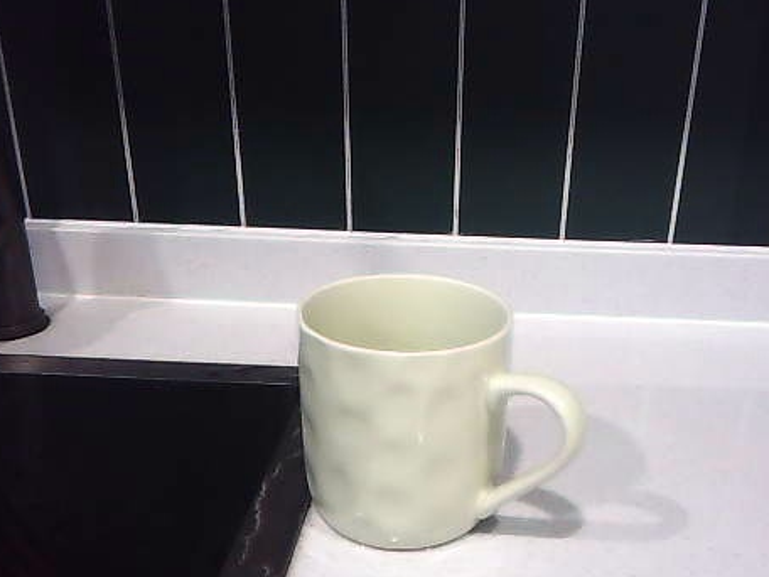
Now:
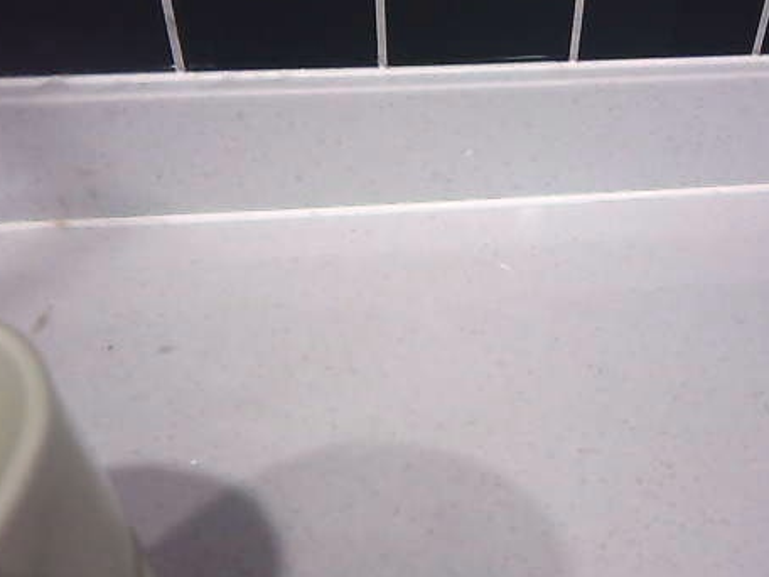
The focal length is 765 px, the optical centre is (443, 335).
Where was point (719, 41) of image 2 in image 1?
[757, 237]
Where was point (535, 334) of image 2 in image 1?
[640, 375]
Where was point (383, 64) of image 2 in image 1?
[562, 238]
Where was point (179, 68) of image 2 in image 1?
[455, 234]
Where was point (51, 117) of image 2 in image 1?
[388, 252]
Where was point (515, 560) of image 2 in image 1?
[624, 446]
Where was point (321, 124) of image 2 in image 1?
[525, 265]
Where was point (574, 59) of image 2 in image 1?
[670, 242]
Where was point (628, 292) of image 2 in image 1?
[696, 363]
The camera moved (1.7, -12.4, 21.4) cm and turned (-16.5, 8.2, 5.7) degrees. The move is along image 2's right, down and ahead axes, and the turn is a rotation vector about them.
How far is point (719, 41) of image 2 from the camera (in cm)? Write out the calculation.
Same point in image 1: (757, 237)
Lens distortion: small
Without the rotation = (757, 237) rotated by (16.5, -8.2, -5.7) degrees = (633, -19)
Disparity in x = 633 − 719 = -86 px
Pixels from centre = 633 − 443 = 190 px
Depth = (focal length × move right − pixels from centre × move ahead) / disparity = (765 × 1.7 − 190 × 21.4) / (-86) = (1300.5 − 4066) / (-86) = -2765.5 / (-86) = 32.2 cm
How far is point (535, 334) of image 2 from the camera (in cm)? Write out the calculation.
Same point in image 1: (640, 375)
Lens distortion: small
Without the rotation = (640, 375) rotated by (16.5, -8.2, -5.7) degrees = (522, 138)
Disparity in y = 138 − 334 = -196 px
Pixels from centre = 138 − 335 = -197 px
Depth = (focal length × move down − pixels from centre × move ahead) / disparity = (765 × (-12.4) − (-197) × 21.4) / (-196) = (-9486 − (-4215.8)) / (-196) = -5270.2 / (-196) = 26.9 cm
